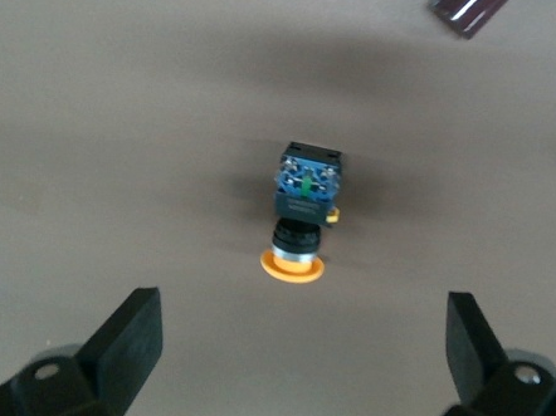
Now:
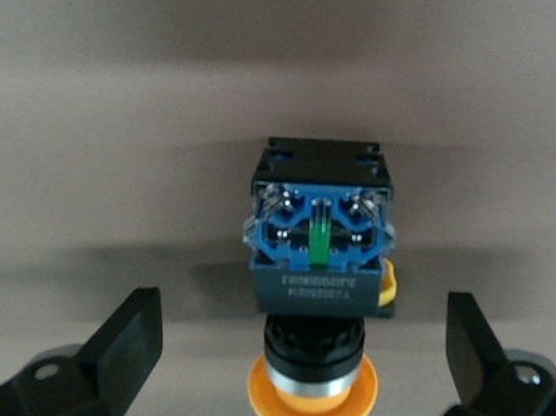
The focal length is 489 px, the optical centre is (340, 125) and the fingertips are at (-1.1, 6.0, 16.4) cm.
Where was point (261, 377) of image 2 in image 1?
[268, 254]
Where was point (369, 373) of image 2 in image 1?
[319, 261]
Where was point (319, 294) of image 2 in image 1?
[302, 210]
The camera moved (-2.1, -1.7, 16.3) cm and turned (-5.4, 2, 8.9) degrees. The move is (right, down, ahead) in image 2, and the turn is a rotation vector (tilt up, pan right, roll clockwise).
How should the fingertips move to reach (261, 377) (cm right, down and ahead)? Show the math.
In image 1: (268, 254)
Lens distortion: small
Corrected for the turn = (268, 254) rotated by (5.4, -2, -8.9) degrees = (269, 217)
Parallax in y = 217 - 377 = -160 px
Pixels from centre = 217 - 125 = 92 px
Depth = (focal length · move down - pixels from centre · move ahead) / parallax = (489 · (-1.7) - 92 · 16.3) / (-160) = (-831.3 - 1499.6) / (-160) = -2330.9 / (-160) = 14.6 cm
Right of the camera = (x - centre x) · depth / focal length = (261 - 340) · 14.6 / 489 = -2.4 cm
Down from the camera = (y - centre y) · depth / focal length = (377 - 125) · 14.6 / 489 = 7.5 cm
From the fingertips = (right, down, depth) - fingertips = (-2.4, 7.5, 14.6) - (-1.1, 6.0, 16.4) = (-1.3, 1.5, -1.8) cm
Between the fingers? maybe
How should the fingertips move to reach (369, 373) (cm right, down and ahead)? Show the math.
In image 1: (319, 261)
Lens distortion: small
Corrected for the turn = (319, 261) rotated by (5.4, -2, -8.9) degrees = (320, 216)
Parallax in y = 216 - 373 = -157 px
Pixels from centre = 216 - 125 = 91 px
Depth = (focal length · move down - pixels from centre · move ahead) / parallax = (489 · (-1.7) - 91 · 16.3) / (-157) = (-831.3 - 1483.3) / (-157) = -2314.6 / (-157) = 14.7 cm
Right of the camera = (x - centre x) · depth / focal length = (369 - 340) · 14.7 / 489 = 0.9 cm
Down from the camera = (y - centre y) · depth / focal length = (373 - 125) · 14.7 / 489 = 7.5 cm
From the fingertips = (right, down, depth) - fingertips = (0.9, 7.5, 14.7) - (-1.1, 6.0, 16.4) = (2.0, 1.5, -1.7) cm
Between the fingers? maybe
